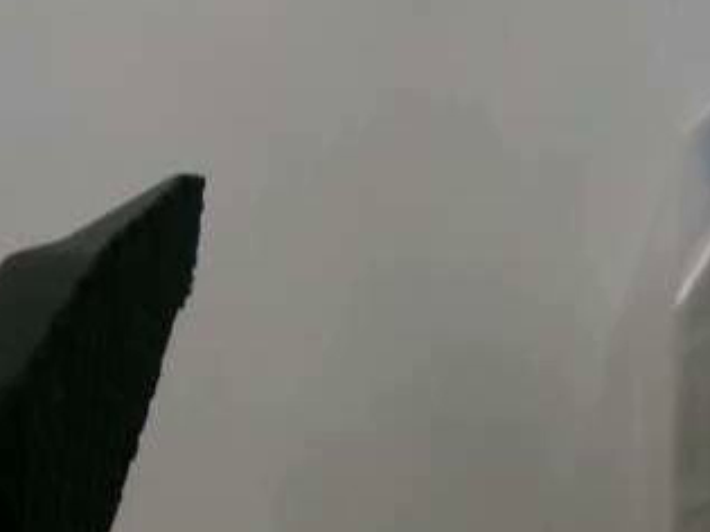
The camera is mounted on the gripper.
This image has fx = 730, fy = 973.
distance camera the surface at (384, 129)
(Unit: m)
0.402
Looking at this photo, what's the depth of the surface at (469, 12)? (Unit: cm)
39.1
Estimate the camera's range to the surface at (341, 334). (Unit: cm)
42.0
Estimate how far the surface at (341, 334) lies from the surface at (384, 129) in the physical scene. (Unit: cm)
9.0
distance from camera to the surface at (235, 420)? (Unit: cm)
42.8
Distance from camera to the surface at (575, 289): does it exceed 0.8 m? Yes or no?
no
